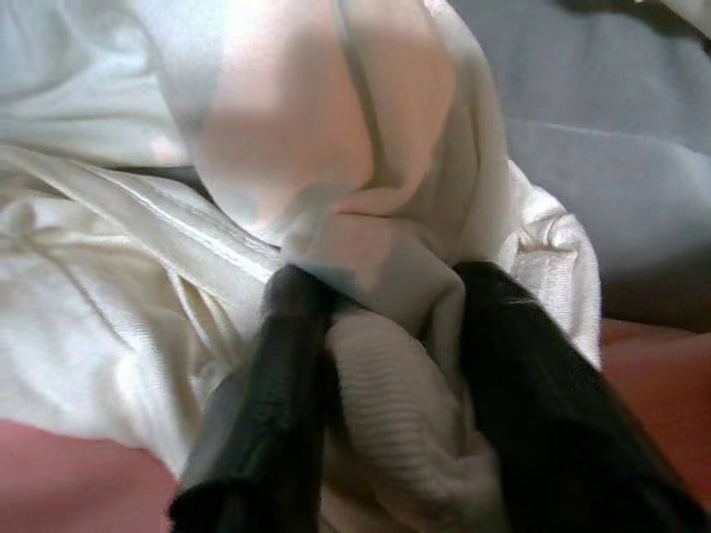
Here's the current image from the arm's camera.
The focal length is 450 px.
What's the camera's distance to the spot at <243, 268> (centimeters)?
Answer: I'd estimate 9.6 centimeters.
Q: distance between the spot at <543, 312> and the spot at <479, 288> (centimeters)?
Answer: My estimate is 1.1 centimeters.
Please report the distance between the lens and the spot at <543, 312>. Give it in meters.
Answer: About 0.069 meters.
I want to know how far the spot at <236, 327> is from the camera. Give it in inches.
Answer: The spot at <236, 327> sits about 3.6 inches away.
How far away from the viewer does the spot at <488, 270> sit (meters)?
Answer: Estimated at 0.081 meters.
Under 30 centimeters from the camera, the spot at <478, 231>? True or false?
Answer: true
